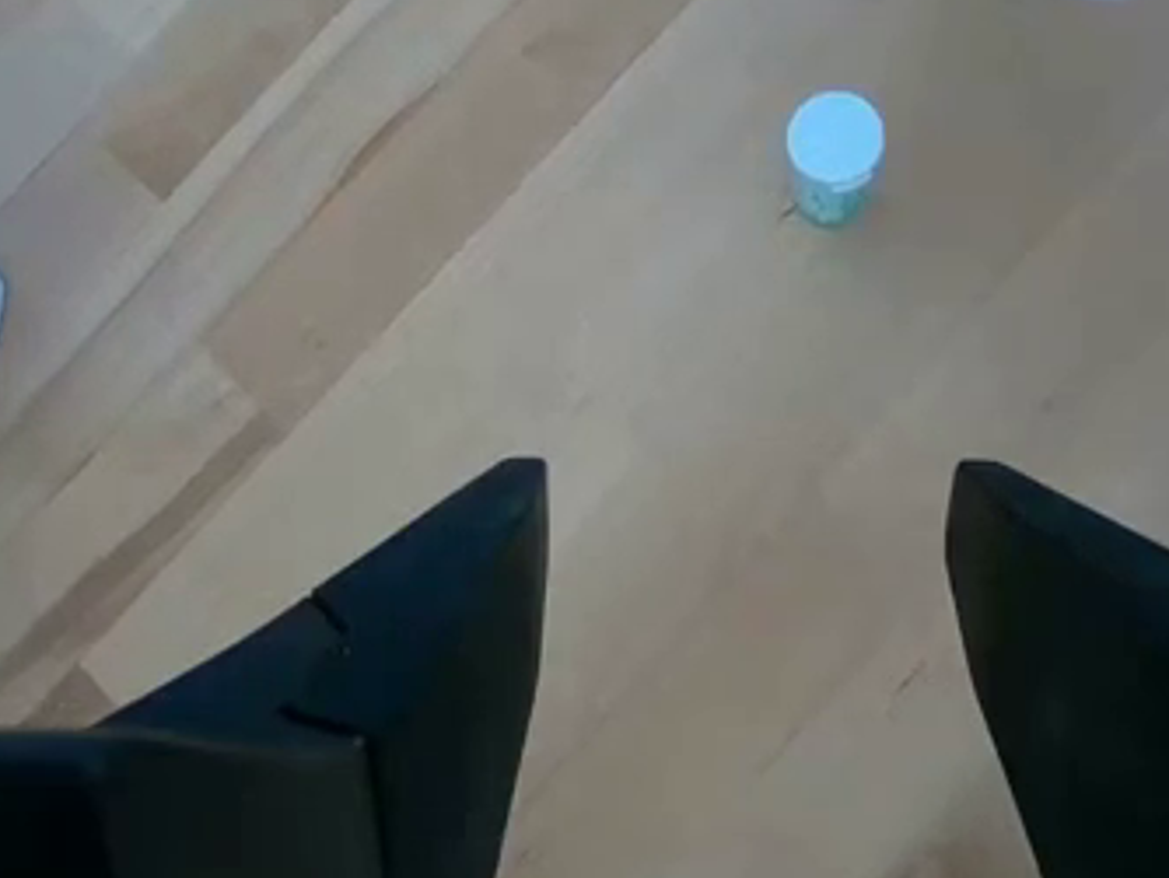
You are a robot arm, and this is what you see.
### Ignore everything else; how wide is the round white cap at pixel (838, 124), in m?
0.026

